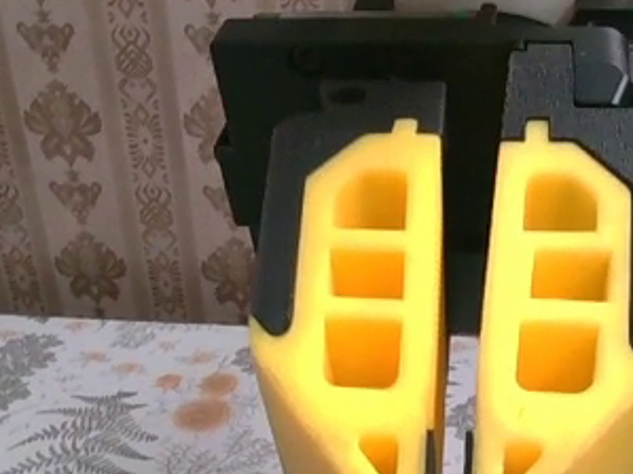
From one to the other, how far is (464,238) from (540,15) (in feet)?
0.141

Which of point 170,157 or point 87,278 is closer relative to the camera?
point 170,157

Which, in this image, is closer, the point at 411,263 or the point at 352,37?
the point at 411,263

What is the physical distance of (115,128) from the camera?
738mm

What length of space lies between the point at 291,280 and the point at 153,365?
577mm

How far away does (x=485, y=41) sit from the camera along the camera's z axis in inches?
5.31

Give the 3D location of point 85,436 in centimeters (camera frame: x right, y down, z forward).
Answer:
(-15.9, 14.0, 58.2)

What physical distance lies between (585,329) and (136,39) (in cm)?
64.8

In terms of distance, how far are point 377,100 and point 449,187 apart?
26 mm

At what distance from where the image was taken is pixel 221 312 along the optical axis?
2.589 ft

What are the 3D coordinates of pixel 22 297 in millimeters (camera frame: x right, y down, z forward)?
(-280, 60, 827)

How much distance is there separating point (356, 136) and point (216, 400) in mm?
512

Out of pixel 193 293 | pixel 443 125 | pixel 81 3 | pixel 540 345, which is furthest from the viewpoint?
pixel 193 293

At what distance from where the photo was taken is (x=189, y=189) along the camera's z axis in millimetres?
746

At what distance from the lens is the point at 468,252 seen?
0.161 metres

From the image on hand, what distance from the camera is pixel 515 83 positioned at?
0.422 feet

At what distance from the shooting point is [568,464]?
9.4 cm

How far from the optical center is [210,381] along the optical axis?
25.27 inches

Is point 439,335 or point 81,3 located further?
point 81,3

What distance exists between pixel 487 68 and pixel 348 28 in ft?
0.080

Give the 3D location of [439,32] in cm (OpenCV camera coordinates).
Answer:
(2.1, -3.3, 13.9)

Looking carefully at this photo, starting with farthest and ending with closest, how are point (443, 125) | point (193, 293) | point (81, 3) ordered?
point (193, 293) → point (81, 3) → point (443, 125)

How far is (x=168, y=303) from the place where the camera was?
79.8 centimetres
